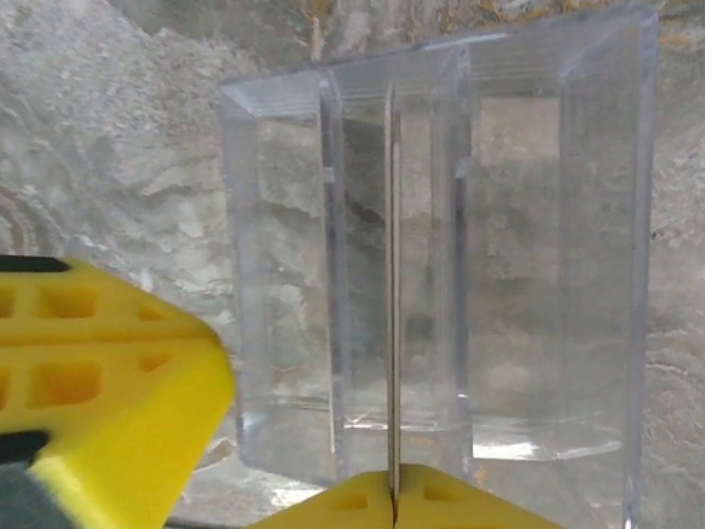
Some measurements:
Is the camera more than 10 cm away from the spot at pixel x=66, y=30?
Yes.

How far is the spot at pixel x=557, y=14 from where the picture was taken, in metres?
0.154 m.

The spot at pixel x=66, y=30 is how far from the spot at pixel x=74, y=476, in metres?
0.191 m.

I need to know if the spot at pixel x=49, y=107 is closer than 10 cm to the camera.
No.

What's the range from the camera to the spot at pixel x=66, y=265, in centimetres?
12.1 cm.

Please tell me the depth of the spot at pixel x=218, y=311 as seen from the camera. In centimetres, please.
20.7 cm.

